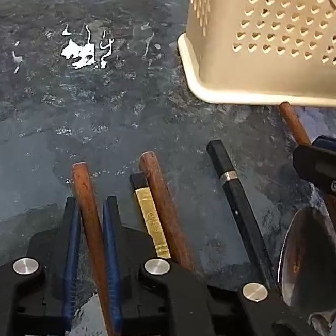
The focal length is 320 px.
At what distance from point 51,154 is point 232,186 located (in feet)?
0.283

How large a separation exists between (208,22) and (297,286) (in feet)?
0.416

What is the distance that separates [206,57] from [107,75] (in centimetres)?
6.0

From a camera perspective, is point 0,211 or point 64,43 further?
point 64,43

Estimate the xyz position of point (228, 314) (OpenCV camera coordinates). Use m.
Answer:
(0.017, 0.037, 0.073)

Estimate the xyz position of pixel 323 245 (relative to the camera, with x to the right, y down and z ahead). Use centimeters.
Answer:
(7.3, 3.7, 13.1)

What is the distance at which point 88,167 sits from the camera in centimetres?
14.4

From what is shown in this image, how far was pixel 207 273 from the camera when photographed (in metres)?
0.129

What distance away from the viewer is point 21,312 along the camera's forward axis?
0.218 feet

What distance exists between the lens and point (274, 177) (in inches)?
6.29

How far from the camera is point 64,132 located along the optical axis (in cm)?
15.2

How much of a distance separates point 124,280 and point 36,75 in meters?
0.139

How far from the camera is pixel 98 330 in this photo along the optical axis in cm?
10.9

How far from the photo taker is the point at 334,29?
139 mm

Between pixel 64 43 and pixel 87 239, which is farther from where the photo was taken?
pixel 64 43

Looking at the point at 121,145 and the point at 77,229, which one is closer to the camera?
the point at 77,229

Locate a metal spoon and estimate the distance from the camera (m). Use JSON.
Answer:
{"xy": [311, 262], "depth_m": 0.127}

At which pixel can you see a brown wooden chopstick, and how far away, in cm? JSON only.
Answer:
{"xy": [89, 221], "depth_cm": 12.1}

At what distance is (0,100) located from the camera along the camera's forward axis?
0.509 feet
